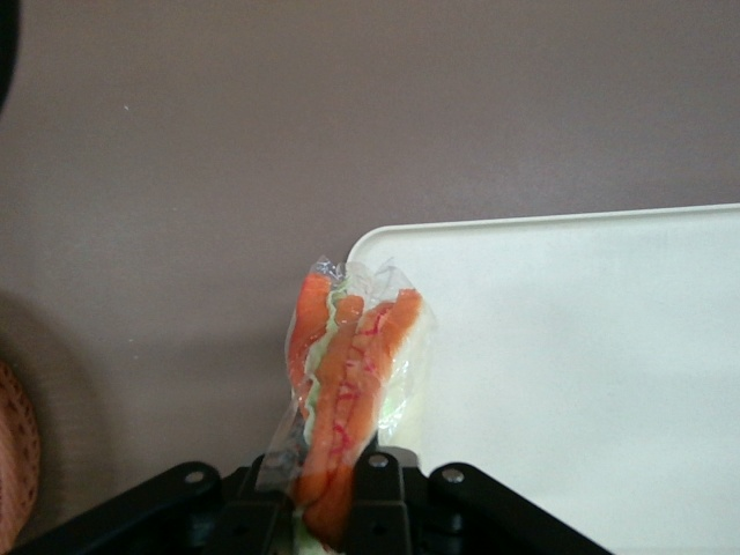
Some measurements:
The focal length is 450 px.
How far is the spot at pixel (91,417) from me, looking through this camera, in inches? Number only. 14.0
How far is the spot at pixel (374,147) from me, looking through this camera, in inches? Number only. 13.2
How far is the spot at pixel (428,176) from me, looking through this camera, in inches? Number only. 13.1
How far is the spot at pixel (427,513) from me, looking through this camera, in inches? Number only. 4.2
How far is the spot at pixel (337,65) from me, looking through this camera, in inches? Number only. 13.3
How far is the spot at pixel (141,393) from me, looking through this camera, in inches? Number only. 13.9
